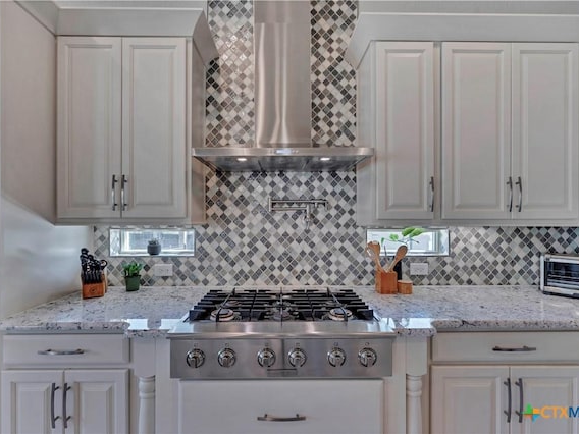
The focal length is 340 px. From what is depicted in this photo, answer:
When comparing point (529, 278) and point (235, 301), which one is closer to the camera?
point (235, 301)

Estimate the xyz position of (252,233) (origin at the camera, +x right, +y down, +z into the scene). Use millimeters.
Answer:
(-249, 112, 2285)

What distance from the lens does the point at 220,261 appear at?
7.46ft

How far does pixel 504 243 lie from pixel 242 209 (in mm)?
1758

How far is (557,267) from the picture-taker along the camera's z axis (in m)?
2.08

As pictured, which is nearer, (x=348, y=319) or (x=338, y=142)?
(x=348, y=319)

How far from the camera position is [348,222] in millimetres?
2304

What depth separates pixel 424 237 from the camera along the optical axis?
235cm

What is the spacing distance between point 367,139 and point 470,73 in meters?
0.65

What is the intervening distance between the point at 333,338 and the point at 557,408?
3.53 ft

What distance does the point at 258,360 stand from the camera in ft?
4.68

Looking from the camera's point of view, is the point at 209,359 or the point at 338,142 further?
the point at 338,142

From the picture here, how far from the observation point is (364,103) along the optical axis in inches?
83.0

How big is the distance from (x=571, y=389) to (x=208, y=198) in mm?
2137

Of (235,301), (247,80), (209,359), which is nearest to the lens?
(209,359)

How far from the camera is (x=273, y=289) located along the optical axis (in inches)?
86.8

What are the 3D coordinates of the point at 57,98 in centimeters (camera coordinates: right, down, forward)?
(-128, -66, 188)

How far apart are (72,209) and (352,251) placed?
66.7 inches

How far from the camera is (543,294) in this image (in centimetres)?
209

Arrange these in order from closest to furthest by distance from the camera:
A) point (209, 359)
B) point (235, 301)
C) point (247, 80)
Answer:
point (209, 359) < point (235, 301) < point (247, 80)

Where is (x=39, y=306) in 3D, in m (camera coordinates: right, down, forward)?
(-1.30, 0.46, 1.76)

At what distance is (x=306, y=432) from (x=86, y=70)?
2.13m

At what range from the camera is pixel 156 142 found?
74.5 inches
